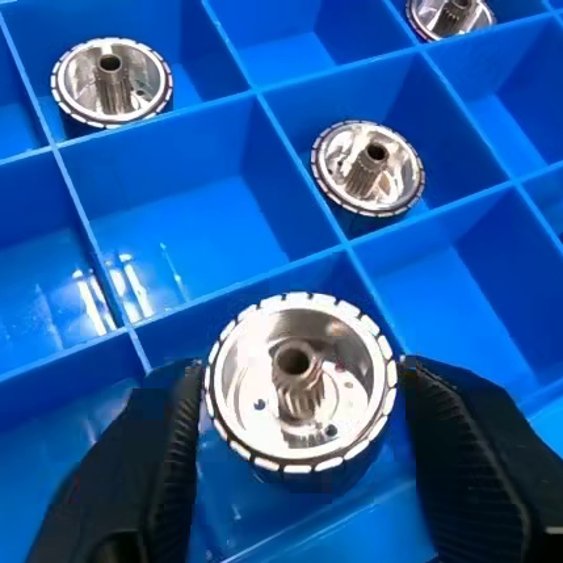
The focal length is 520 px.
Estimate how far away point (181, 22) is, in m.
0.181
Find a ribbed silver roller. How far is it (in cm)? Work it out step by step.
Pixel: (302, 370)
Opposite edges: (267, 478), (330, 297)
Span in pixels = √((330 − 267)² + (478 − 297)²) = 192 px
Real span ≈ 3.8 cm
Distance from the camera = focal length × real span / span in pixels = 520 × 3.8 / 192 = 10.3 cm
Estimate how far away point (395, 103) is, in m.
0.182
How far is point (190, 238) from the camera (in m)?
0.171
